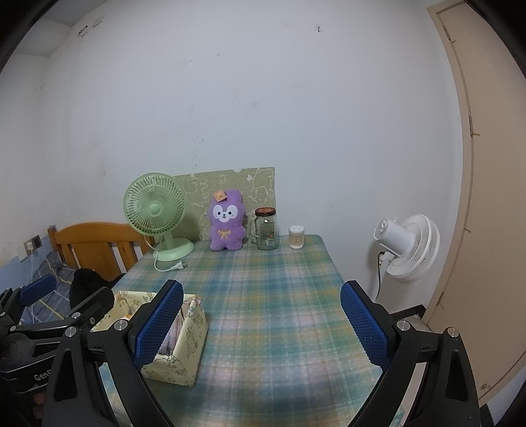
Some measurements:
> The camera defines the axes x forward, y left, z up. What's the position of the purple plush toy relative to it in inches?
(28.2, 5.0, 1.7)
